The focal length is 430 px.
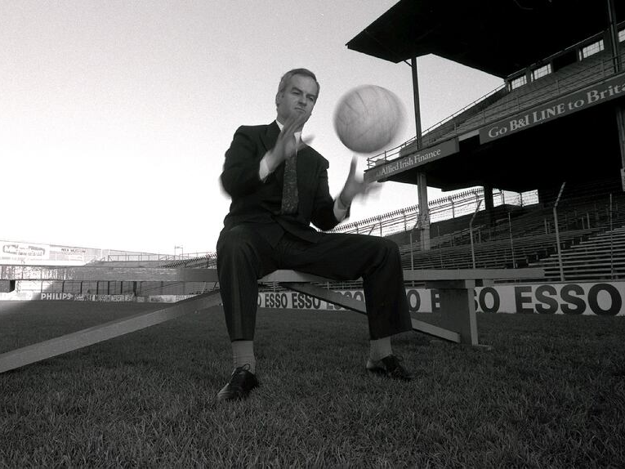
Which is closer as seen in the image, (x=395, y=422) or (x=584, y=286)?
(x=395, y=422)

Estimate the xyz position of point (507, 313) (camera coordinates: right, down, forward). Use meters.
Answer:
(3.71, 1.50, 8.28)

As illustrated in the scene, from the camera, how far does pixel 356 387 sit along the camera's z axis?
1.96 m

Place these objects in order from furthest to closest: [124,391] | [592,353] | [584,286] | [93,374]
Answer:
[584,286]
[592,353]
[93,374]
[124,391]

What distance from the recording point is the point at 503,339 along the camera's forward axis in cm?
379

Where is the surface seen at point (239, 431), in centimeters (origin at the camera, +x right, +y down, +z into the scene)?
(-23, 61, 136)

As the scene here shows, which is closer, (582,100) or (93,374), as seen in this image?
(93,374)

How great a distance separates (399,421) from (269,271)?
1.00 m

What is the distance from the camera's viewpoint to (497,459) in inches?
44.8

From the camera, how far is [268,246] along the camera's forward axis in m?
2.17

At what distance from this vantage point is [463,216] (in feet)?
66.1

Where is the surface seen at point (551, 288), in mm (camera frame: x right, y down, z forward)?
(4371, 980, 7985)

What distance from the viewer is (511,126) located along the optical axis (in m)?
12.6

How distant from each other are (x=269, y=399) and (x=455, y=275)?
66.0 inches

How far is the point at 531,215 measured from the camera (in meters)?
15.7

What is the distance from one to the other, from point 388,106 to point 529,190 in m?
22.3

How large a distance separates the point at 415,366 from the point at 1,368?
2063mm

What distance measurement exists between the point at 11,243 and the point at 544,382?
176 ft

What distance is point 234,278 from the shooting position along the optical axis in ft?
6.38

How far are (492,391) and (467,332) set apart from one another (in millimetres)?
1476

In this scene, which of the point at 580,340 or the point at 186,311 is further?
the point at 580,340

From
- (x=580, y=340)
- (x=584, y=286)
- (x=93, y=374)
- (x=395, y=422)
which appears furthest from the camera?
(x=584, y=286)

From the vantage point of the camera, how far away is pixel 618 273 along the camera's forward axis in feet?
28.0
